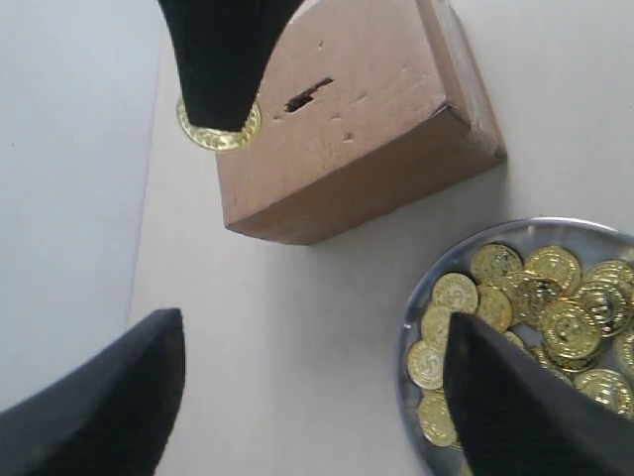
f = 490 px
<question>need to line the fingers up with the plate @ 592,242, which way, left or right?</question>
<answer>right</answer>
<question>Please estimate how far the plate @ 592,242 lies ahead of the gripper tips along its pointing axis. Report lengths in inches. Roughly is fine.</question>
<answer>7</answer>
<question>Forward distance along the tool axis, fingertips to the gold coin @ 454,292 (inches)? Roughly is fine.</question>
<answer>8</answer>
<question>Is the gold coin @ 454,292 located at the right of the gripper, in this picture?</question>
<answer>Yep</answer>
